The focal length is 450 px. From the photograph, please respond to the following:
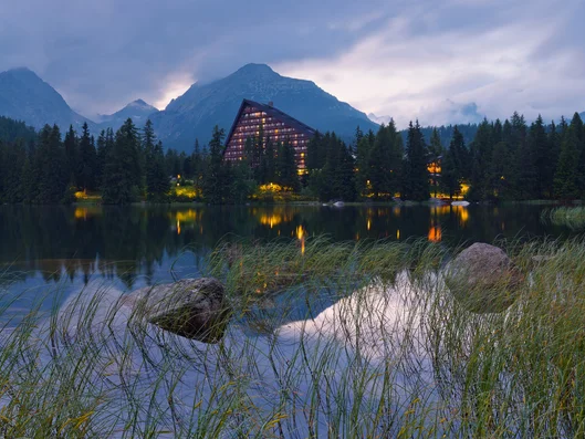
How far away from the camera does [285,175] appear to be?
71.4 metres

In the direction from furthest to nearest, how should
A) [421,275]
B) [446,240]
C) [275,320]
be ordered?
[446,240]
[421,275]
[275,320]

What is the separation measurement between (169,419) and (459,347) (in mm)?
2847

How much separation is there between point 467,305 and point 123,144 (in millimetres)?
65228

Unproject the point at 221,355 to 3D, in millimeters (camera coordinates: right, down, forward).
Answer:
(-769, 1479, 4919)

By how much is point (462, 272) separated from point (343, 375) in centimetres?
568

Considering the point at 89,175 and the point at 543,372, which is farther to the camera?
the point at 89,175

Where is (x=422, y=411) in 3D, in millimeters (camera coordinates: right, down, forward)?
(809, 1192, 2794)

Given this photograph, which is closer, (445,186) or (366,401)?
(366,401)

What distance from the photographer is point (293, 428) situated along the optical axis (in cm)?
346

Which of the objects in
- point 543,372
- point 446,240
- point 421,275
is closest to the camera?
point 543,372

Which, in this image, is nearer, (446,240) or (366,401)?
(366,401)

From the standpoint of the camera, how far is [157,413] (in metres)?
3.63

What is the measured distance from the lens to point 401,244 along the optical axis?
11319 millimetres

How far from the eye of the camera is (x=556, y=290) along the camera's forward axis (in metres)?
5.59

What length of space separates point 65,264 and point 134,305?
8.28 metres

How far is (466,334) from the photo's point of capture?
16.8 feet

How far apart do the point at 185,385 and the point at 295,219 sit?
30212mm

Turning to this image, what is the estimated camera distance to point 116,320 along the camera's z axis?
6.26 metres

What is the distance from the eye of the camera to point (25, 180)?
6719 centimetres

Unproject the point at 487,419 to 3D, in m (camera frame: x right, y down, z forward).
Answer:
(1.22, 1.26, 2.83)

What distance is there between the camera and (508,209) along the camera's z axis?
158 feet

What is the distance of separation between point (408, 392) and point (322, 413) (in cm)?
84
